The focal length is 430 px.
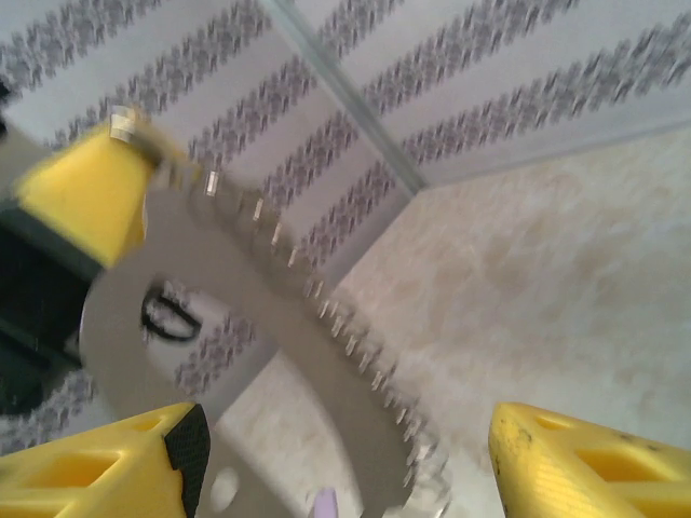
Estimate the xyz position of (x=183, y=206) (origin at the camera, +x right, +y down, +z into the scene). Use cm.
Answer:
(-4.9, -1.7, 12.8)

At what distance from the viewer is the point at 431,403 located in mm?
417

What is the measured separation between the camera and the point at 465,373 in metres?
0.416

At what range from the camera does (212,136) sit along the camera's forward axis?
0.771 m

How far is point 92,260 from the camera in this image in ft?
0.455

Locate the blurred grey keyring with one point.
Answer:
[216, 313]

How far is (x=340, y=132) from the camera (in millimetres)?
885

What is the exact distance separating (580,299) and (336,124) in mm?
634

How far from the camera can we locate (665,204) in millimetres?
402

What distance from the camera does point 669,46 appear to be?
45.9 centimetres

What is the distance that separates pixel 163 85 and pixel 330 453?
2.154ft

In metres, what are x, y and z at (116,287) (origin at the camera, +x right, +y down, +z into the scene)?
(-0.072, 0.008, 0.133)

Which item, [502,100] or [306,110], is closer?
[502,100]

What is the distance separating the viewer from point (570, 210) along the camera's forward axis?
49.7cm

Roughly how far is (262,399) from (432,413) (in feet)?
1.142

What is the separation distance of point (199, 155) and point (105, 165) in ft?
2.255

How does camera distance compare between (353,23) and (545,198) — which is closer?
(545,198)

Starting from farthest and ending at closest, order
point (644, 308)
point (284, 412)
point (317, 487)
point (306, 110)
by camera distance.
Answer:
1. point (306, 110)
2. point (284, 412)
3. point (317, 487)
4. point (644, 308)
